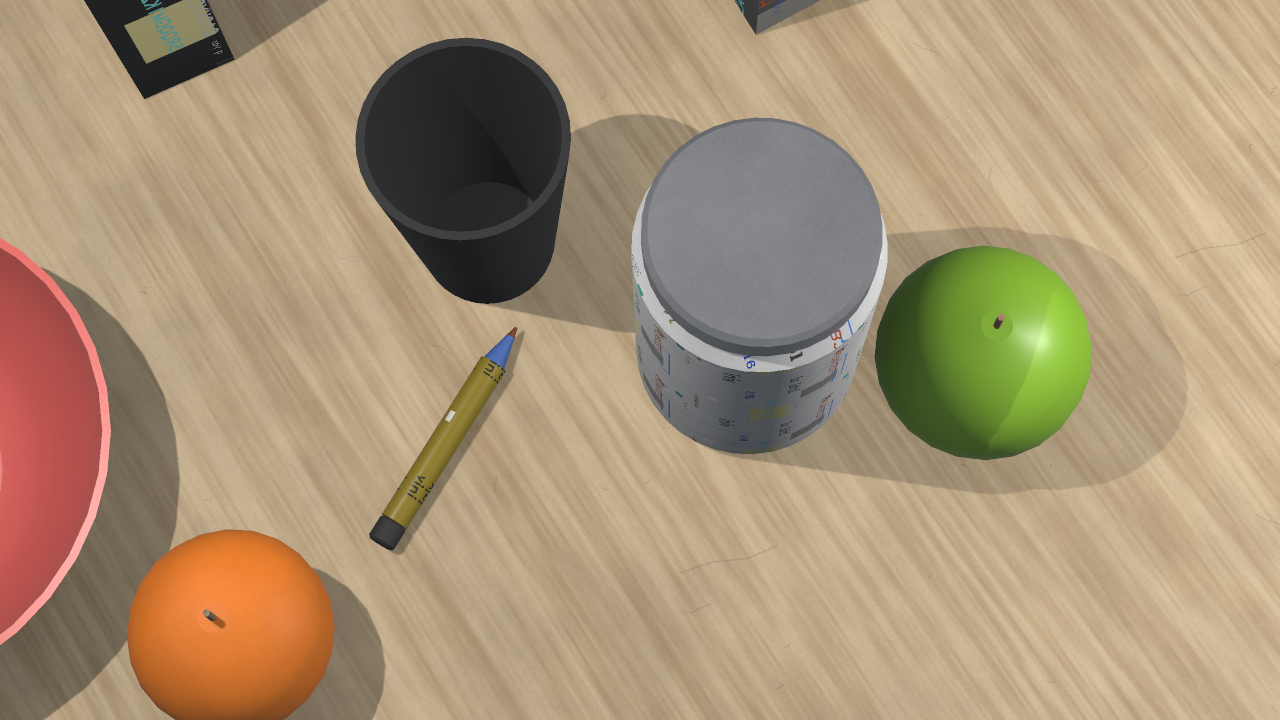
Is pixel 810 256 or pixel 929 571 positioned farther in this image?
pixel 929 571

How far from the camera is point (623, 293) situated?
83.2 centimetres

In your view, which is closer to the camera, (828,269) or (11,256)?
(828,269)

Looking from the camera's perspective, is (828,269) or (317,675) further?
(317,675)

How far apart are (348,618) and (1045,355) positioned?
0.270 m

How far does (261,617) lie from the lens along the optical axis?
73.7 cm

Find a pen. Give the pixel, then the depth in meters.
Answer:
[442,445], 0.806 meters

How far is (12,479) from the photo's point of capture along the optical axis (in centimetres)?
81.1

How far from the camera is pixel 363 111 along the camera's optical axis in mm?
736

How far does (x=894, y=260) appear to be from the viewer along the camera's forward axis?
2.738 ft

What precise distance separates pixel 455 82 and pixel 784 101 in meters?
0.149

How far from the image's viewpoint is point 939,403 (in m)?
0.760

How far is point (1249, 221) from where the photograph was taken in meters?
0.837

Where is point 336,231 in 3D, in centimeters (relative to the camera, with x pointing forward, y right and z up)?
(84.0, -11.7, 5.0)

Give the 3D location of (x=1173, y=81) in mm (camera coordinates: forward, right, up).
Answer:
(853, 209, 109)

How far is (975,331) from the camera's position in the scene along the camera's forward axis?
75.3cm

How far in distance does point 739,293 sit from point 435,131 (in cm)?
16.4

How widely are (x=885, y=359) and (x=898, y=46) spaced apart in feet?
0.488
